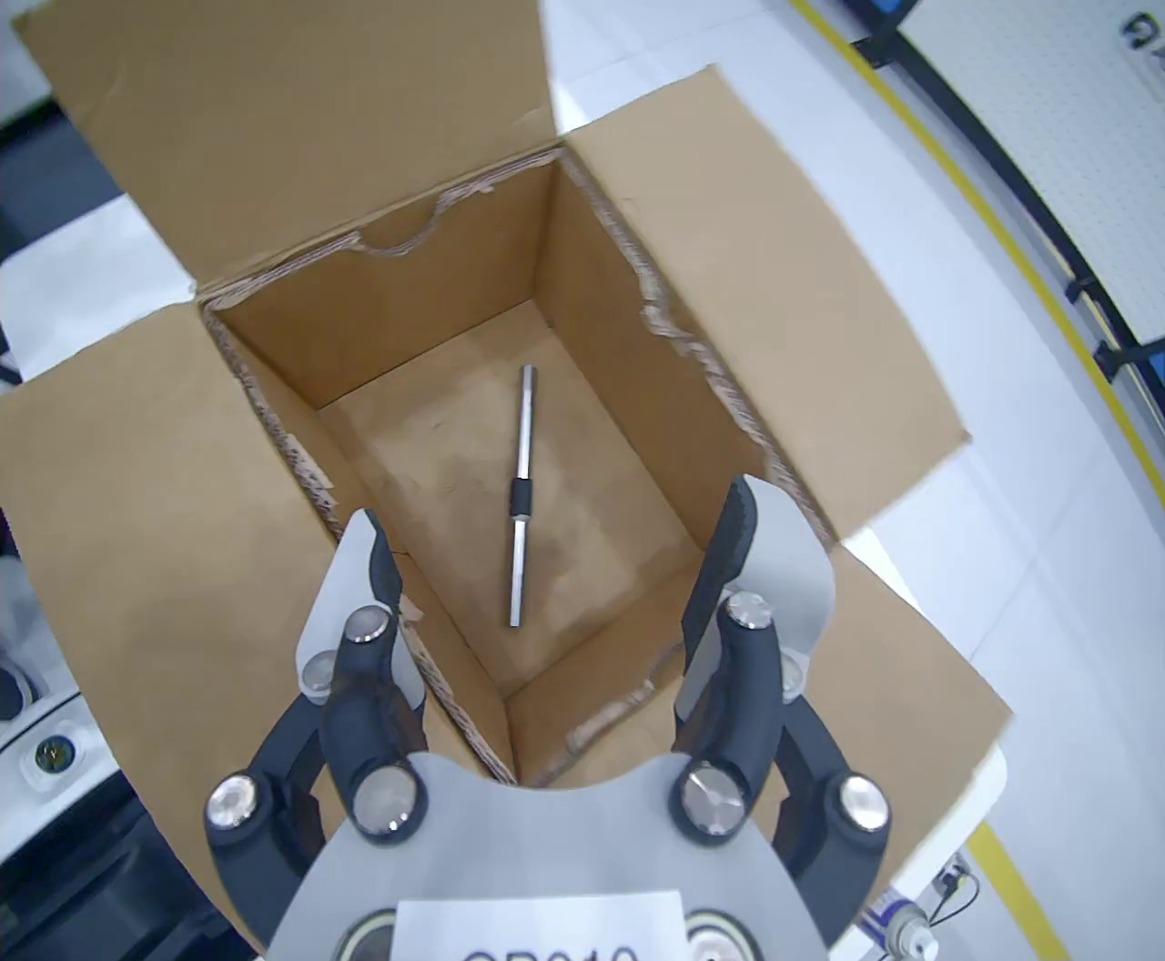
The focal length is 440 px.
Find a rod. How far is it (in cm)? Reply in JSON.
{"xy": [520, 489], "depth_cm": 36.8}
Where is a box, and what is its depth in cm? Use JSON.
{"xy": [361, 181], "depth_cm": 21.9}
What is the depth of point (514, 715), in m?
0.32
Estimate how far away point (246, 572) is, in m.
0.20
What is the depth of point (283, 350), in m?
0.28
